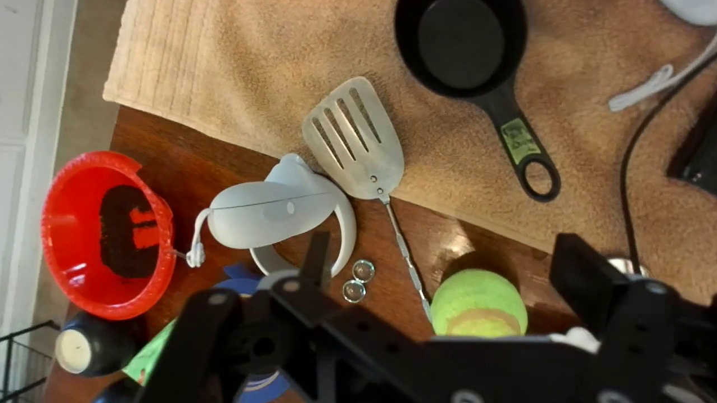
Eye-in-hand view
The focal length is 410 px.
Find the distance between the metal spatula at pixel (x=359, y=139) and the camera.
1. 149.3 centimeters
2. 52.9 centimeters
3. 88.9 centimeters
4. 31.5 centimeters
4. 31.5 centimeters
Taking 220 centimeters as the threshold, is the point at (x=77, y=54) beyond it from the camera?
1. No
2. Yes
1. No
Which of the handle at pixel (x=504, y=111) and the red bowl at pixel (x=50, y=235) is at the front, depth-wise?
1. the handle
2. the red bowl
1. the handle
